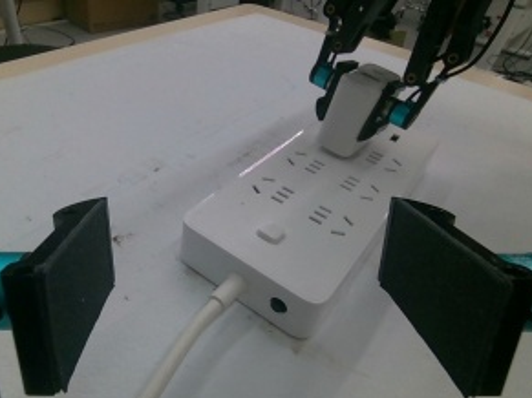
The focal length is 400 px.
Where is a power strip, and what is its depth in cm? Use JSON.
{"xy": [284, 230], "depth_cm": 20.7}
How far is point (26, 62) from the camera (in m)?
0.440
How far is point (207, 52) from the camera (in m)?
0.505
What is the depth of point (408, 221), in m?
0.096
